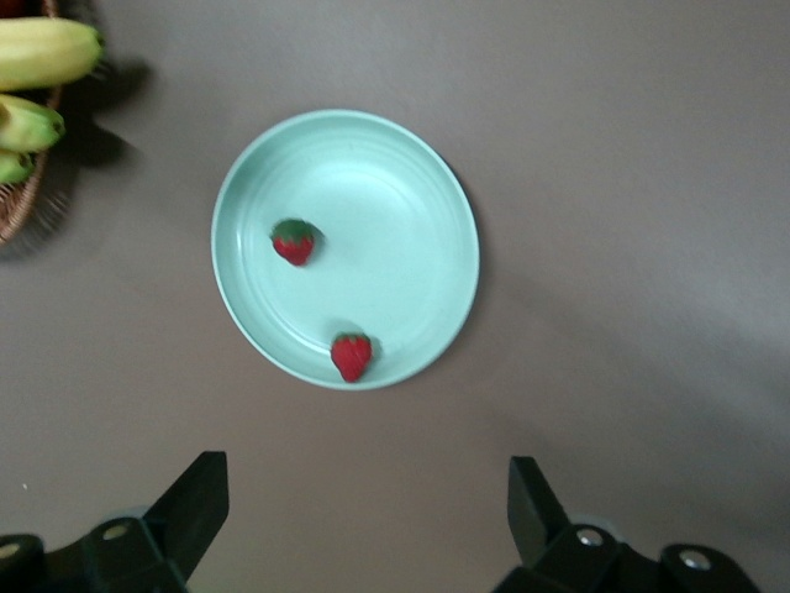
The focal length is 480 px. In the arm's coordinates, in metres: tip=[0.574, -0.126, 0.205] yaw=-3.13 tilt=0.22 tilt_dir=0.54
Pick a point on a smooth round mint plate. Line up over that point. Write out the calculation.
Smooth round mint plate: at (390, 271)
Where the gripper would land: (434, 336)
Error right in the image ~ -0.033 m
Error up in the image ~ 0.045 m
Image right, in the arm's axes = (cos(yaw), sin(yaw)) = (cos(-3.13), sin(-3.13)) = (-1.000, -0.012)
Image up, in the arm's axes = (-sin(yaw), cos(yaw)) = (0.012, -1.000)
Move = error right * image right + error up * image up = -0.033 * (-1.000, -0.012) + 0.045 * (0.012, -1.000) = (0.034, -0.045) m
Goal = tip + move = (0.574, -0.126) + (0.034, -0.045) = (0.608, -0.171) m
Length of the move = sqrt(0.034**2 + (-0.045)**2) = 0.056 m
Lined up to begin with (within 0.02 m)? 0.056 >= 0.02, so no
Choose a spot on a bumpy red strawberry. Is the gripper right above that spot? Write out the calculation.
Bumpy red strawberry: at (352, 351)
Where the gripper would land: (434, 336)
Error right in the image ~ -0.059 m
Error up in the image ~ -0.010 m
Image right, in the arm's axes = (cos(yaw), sin(yaw)) = (cos(-3.13), sin(-3.13)) = (-1.000, -0.012)
Image up, in the arm's axes = (-sin(yaw), cos(yaw)) = (0.012, -1.000)
Move = error right * image right + error up * image up = -0.059 * (-1.000, -0.012) + (-0.010) * (0.012, -1.000) = (0.059, 0.011) m
Goal = tip + move = (0.574, -0.126) + (0.059, 0.011) = (0.633, -0.115) m
Length of the move = sqrt(0.059**2 + 0.011**2) = 0.060 m
Lined up (within 0.02 m)? 0.060 >= 0.02, so no
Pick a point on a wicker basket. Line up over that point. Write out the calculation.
Wicker basket: at (17, 197)
Where the gripper would land: (434, 336)
Error right in the image ~ -0.340 m
Error up in the image ~ 0.108 m
Image right, in the arm's axes = (cos(yaw), sin(yaw)) = (cos(-3.13), sin(-3.13)) = (-1.000, -0.012)
Image up, in the arm's axes = (-sin(yaw), cos(yaw)) = (0.012, -1.000)
Move = error right * image right + error up * image up = -0.340 * (-1.000, -0.012) + 0.108 * (0.012, -1.000) = (0.341, -0.104) m
Goal = tip + move = (0.574, -0.126) + (0.341, -0.104) = (0.915, -0.230) m
Length of the move = sqrt(0.341**2 + (-0.104)**2) = 0.357 m
Lined up to begin with (within 0.02 m)? 0.357 >= 0.02, so no
